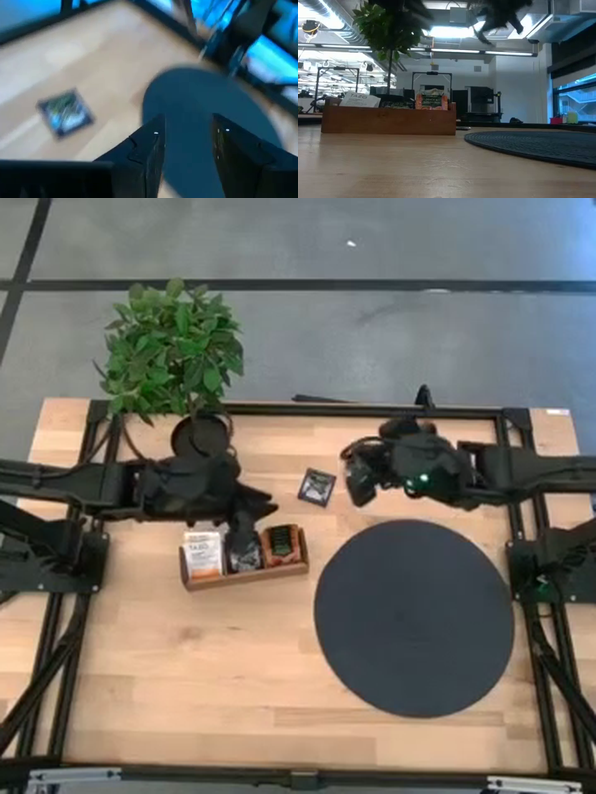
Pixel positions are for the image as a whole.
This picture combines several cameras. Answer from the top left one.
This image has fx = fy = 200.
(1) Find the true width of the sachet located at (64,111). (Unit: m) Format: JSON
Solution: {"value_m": 0.070}
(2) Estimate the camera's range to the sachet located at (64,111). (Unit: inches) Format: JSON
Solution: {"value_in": 13.5}
